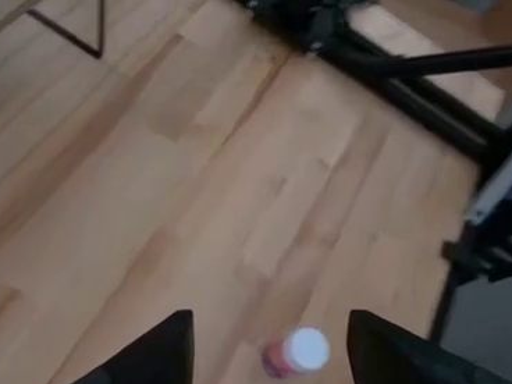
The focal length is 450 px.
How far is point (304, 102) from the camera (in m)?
0.63
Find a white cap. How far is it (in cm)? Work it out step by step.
Position in the image: (305, 349)
Edges: (291, 366), (322, 334)
Size in the image = √((322 - 291)² + (366 - 334)²) = 45 px
Real size ≈ 4.2 cm
Distance = focal length · real size / size in the image = 450 · 4.2 / 45 = 42.0 cm
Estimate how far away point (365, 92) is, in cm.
67.5
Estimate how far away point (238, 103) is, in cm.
59.6
